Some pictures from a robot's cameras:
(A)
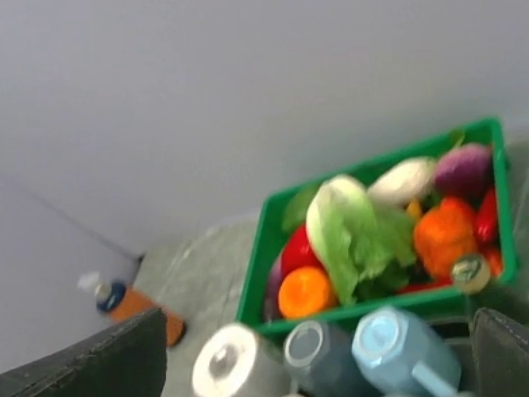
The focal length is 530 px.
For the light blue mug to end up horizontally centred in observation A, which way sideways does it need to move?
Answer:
left
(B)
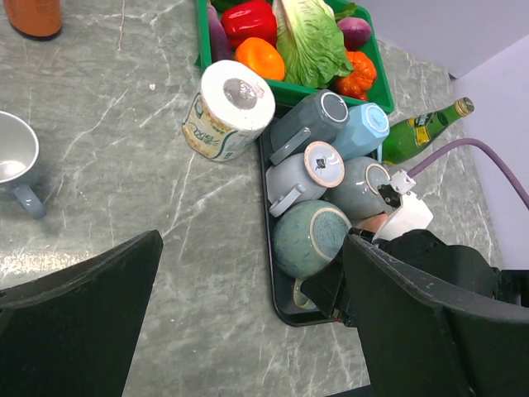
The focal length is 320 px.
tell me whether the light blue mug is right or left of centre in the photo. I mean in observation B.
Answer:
left
